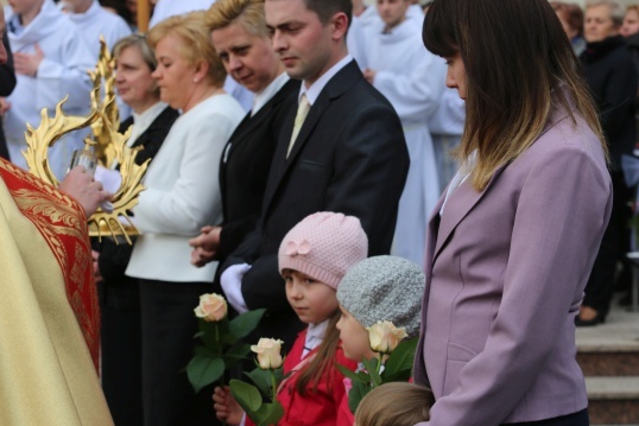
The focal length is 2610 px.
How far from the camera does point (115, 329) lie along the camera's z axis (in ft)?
36.8

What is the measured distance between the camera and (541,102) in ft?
17.4

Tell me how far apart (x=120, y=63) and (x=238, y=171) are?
1.91m

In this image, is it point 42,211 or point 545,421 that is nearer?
point 545,421

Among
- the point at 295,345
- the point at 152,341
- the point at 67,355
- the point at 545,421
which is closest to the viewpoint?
the point at 545,421

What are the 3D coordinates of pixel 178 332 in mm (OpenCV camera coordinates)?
(-544, 464, 10085)

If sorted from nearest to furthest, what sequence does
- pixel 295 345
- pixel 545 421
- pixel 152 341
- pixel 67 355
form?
pixel 545 421 → pixel 67 355 → pixel 295 345 → pixel 152 341

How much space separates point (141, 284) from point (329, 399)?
10.1 ft

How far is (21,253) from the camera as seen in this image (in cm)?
624

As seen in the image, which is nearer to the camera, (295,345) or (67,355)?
(67,355)

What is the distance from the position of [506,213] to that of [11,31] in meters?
12.1

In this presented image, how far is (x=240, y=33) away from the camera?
9.74m

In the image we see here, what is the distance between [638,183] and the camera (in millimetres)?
15198

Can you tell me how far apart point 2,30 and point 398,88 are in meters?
8.82

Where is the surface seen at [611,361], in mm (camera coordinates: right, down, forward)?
(1567, 798, 14028)

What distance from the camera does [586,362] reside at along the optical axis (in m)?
14.0

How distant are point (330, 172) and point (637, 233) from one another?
7.27 m

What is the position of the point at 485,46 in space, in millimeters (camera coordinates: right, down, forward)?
(337, -338, 5307)

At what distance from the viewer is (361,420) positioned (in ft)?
18.8

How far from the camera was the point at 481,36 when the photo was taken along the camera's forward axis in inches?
209

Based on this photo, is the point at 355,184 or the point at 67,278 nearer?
the point at 67,278

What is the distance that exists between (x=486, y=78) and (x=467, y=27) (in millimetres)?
116

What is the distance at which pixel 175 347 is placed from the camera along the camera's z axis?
10.1 m
